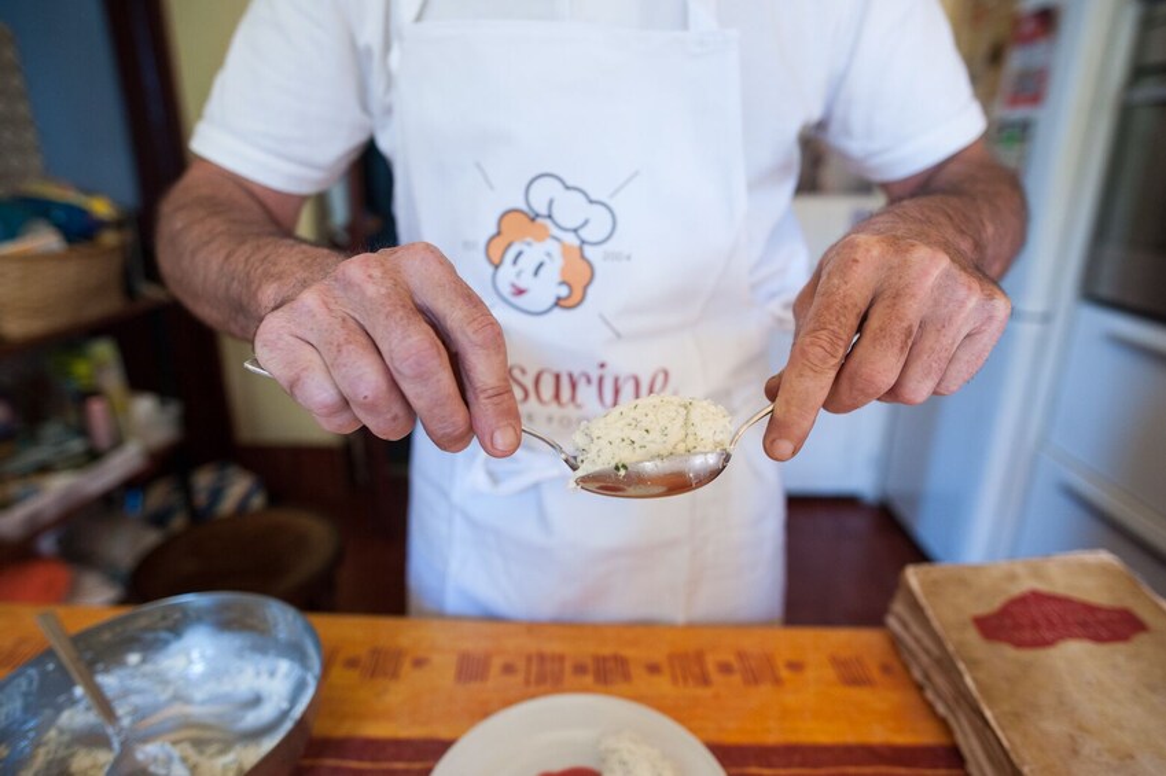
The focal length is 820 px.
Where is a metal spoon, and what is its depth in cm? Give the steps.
Location: (639, 474)
Edge pixels: (243, 363), (717, 474)
Size in pixels = √((717 - 243)² + (474 - 363)²) = 487 px
Real size ≈ 19.0 cm
Depth = focal length × real size / size in pixels = 820 × 19.0 / 487 = 32.0 cm
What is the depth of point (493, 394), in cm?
27.5
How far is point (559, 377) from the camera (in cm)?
38.8
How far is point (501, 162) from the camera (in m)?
0.37
